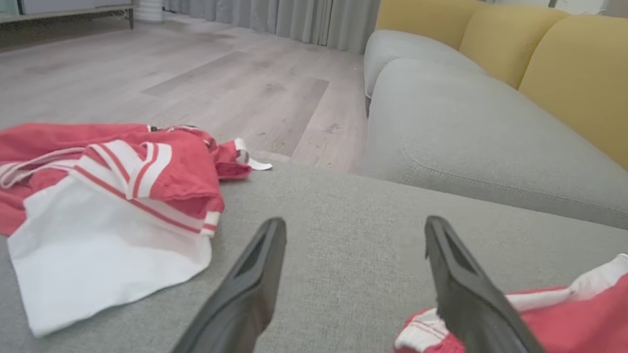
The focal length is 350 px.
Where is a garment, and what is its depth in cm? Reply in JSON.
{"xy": [99, 196], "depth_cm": 24.9}
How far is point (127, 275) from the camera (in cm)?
21.9
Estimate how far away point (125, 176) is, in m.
0.250
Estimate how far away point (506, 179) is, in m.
0.602
